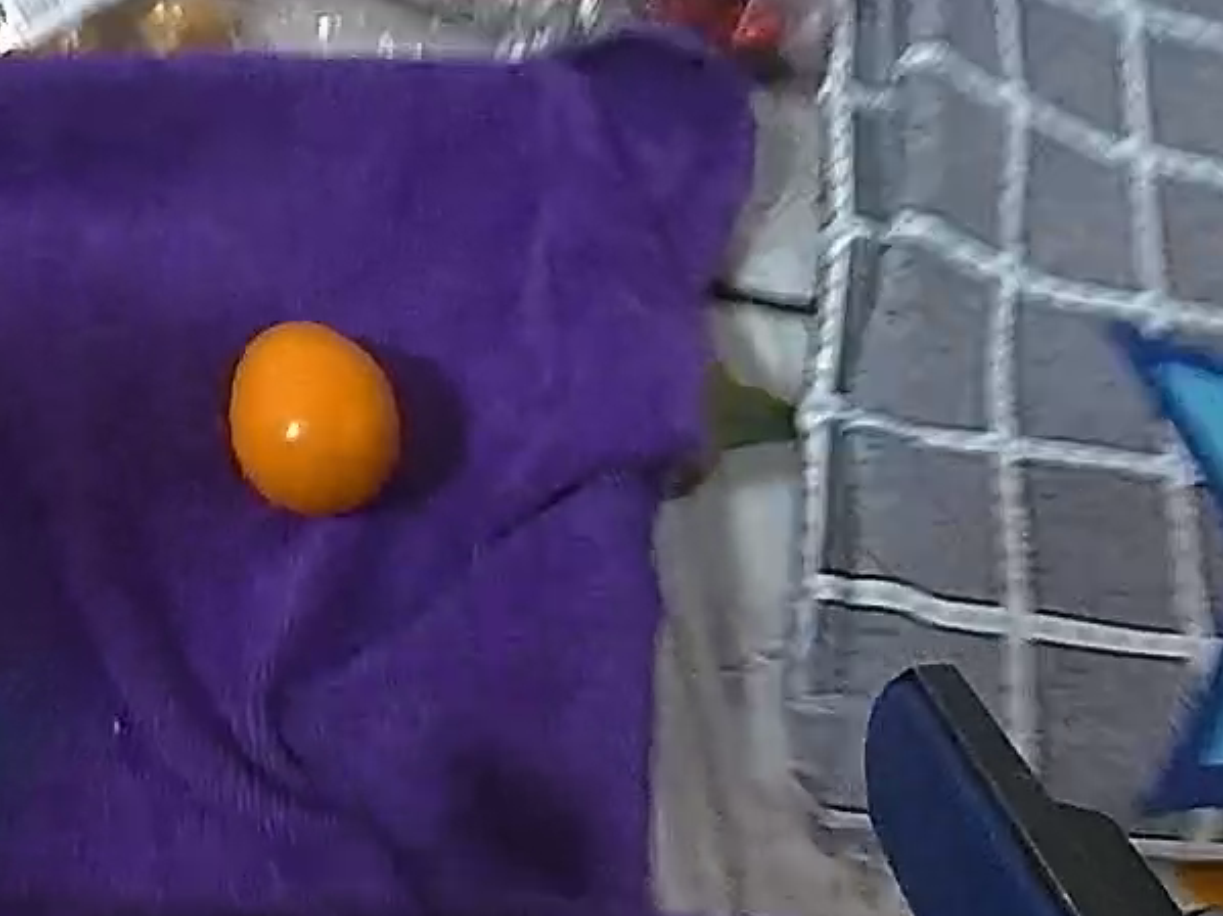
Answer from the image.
After exchanging the two side halves of this picture, would the right half contain the part of the purple towel seen at (x=324, y=825)?
yes

If a hook dragged the purple towel seen at (x=324, y=825) horizontally until it reached the nearer side edge of the picture, would it move left or right?
left

